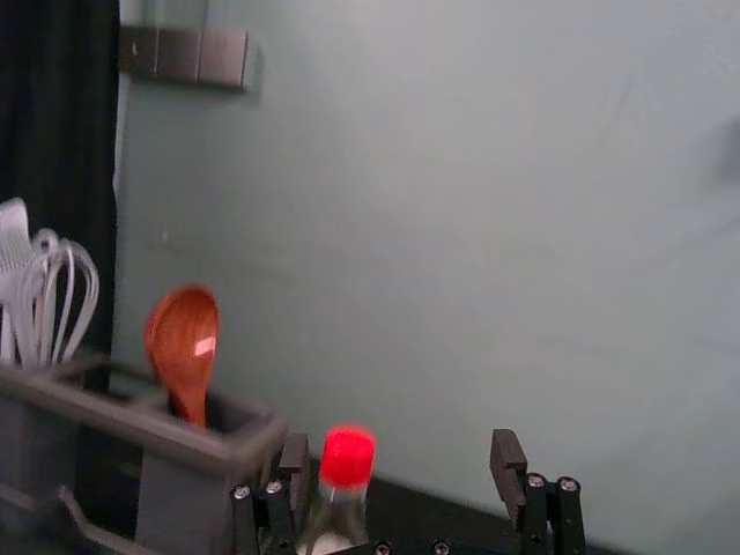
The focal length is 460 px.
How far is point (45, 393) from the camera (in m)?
0.275
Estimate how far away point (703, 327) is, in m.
0.699
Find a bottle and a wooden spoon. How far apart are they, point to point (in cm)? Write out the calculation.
Bottle: pixel (335, 526), depth: about 26.0 cm
Wooden spoon: pixel (180, 335), depth: about 30.1 cm
Gap in the image plane: about 14.9 cm
Depth gap = 30.1 - 26.0 = 4.1 cm
Straight-line distance = sqrt(gap in the image plane^2 + depth gap^2) = sqrt(14.9^2 + 4.1^2) = 15.5 cm
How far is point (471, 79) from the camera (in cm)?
74.3
